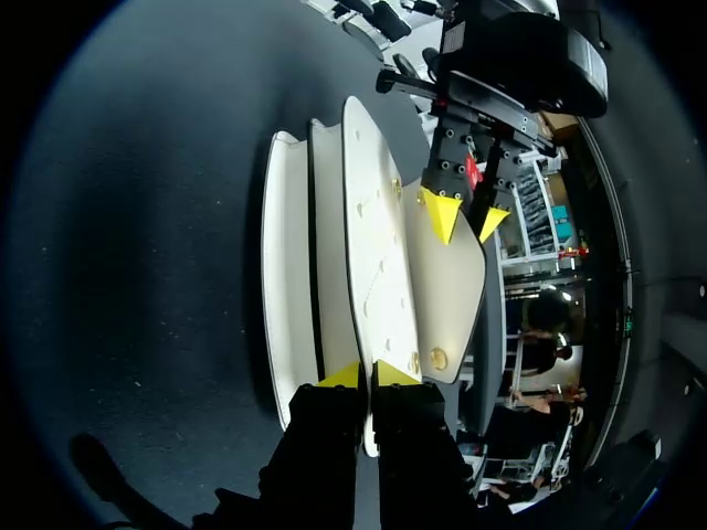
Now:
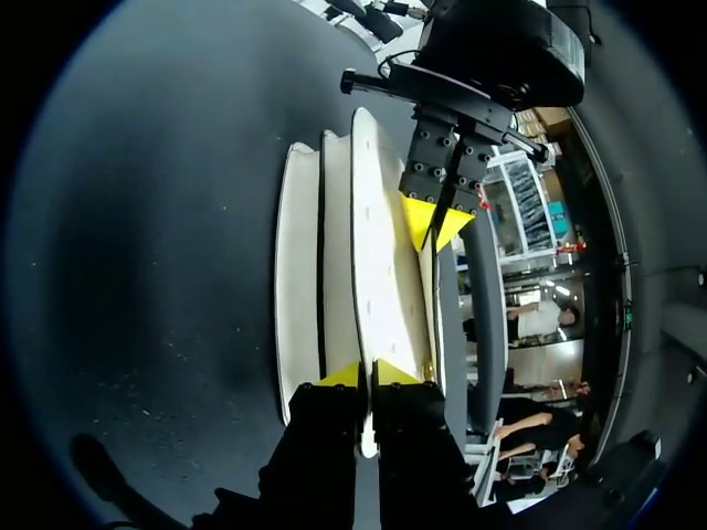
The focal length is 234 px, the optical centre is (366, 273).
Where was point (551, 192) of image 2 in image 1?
[556, 196]
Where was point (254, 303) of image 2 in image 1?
[245, 297]
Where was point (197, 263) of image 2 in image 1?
[190, 256]
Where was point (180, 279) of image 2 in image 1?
[174, 272]
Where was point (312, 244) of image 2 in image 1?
[303, 241]
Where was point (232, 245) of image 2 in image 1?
[225, 240]
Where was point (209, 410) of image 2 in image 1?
[197, 399]
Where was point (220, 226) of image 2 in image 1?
[214, 221]
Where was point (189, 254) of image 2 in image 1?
[183, 248]
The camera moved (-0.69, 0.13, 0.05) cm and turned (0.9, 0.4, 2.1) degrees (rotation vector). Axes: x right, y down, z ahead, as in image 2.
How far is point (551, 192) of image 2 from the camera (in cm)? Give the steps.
In image 1: (556, 196)
Lens distortion: too large to triangulate
Depth ≈ 204.9 cm
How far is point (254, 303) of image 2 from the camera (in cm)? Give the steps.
In image 1: (245, 297)
Lens distortion: too large to triangulate
Depth ≈ 11.7 cm
